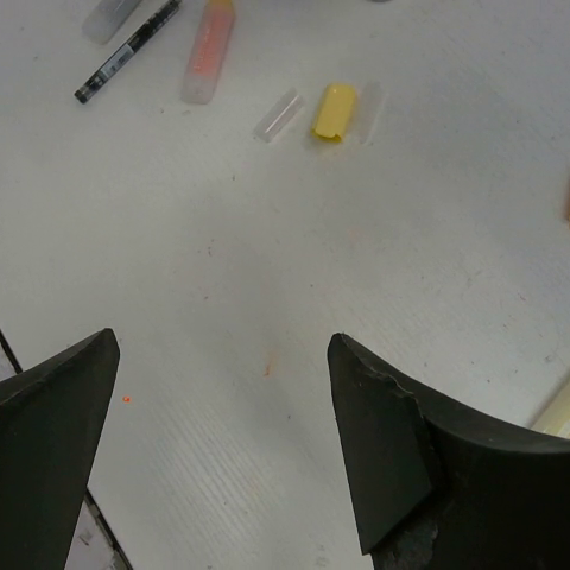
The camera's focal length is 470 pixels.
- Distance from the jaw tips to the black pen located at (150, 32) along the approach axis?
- 308 millimeters
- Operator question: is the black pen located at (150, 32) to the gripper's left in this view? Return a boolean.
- true
